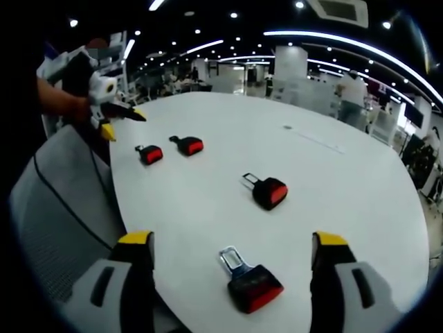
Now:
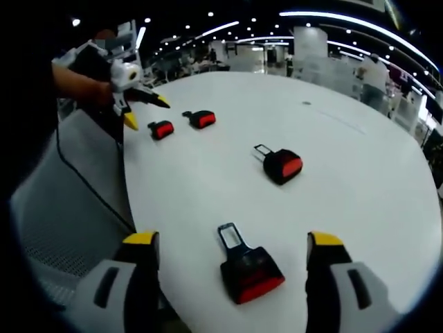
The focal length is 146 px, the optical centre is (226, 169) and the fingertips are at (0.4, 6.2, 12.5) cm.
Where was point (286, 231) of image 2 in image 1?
[279, 250]
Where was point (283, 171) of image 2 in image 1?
[271, 198]
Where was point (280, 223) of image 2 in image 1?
[273, 244]
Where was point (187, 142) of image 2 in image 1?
[177, 169]
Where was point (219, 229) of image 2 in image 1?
[220, 253]
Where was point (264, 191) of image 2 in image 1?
[254, 217]
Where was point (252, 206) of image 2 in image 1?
[246, 231]
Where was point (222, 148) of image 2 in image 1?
[212, 176]
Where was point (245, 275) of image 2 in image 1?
[251, 288]
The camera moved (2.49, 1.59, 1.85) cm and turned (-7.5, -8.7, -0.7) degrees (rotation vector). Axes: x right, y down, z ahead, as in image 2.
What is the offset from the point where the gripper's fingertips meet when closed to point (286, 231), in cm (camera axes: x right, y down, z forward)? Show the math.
In image 1: (279, 250)
Lens distortion: too large to triangulate
Depth by eye ≈ 15.2 cm
Right of the camera ≈ 7.2 cm
Down from the camera ≈ 7.4 cm
From the fingertips = (right, down, depth) - fingertips = (7.2, 7.4, 15.2) - (0.4, 6.2, 12.5) = (6.8, 1.2, 2.7) cm
If I closed now, would that point be between the fingertips? no
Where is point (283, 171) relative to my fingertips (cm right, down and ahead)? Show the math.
In image 1: (271, 198)
Lens distortion: small
With the camera's turn undone = (271, 198) rotated by (7.5, 8.7, 0.7) degrees = (295, 180)
Disparity in x = 295 - 283 = 12 px
Pixels from centre = 295 - 226 = 69 px
Depth = (focal length * move right - pixels from centre * move ahead) / disparity = (146 * 2.49 - 69 * 1.85) / 12 = (363.54 - 127.65) / 12 = 235.89 / 12 = 19.7 cm
Right of the camera ≈ 8.1 cm
Down from the camera ≈ 0.3 cm
From the fingertips = (right, down, depth) - fingertips = (8.1, 0.3, 19.7) - (0.4, 6.2, 12.5) = (7.7, -5.9, 7.2) cm
If I closed now, would that point be between the fingertips? no
